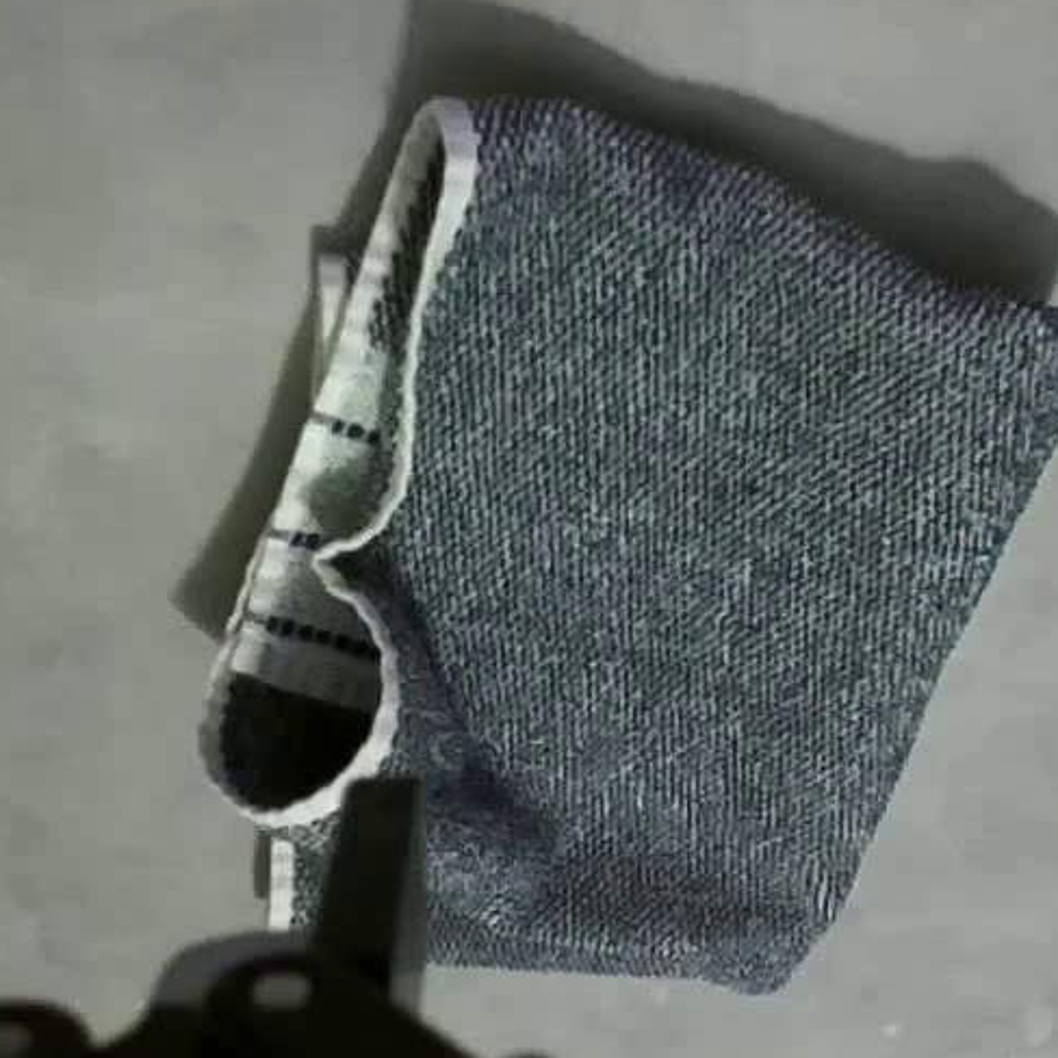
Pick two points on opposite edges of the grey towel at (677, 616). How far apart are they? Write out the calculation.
Actual span: about 20.2 cm
Endpoints: (299, 449), (918, 723)
Apparent span = sqrt((918 - 299)^2 + (723 - 449)^2) = 677 px
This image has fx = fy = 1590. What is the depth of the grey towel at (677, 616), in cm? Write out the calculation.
Distance from the camera = focal length * actual span / apparent span = 1590 * 20.2 / 677 = 47.4 cm
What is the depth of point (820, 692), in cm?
47.9
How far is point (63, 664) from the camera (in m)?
0.50
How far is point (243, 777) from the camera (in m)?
0.47
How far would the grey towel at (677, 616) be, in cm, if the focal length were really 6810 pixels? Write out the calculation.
Distance from the camera = focal length * actual span / apparent span = 6810 * 20.2 / 677 = 203.2 cm
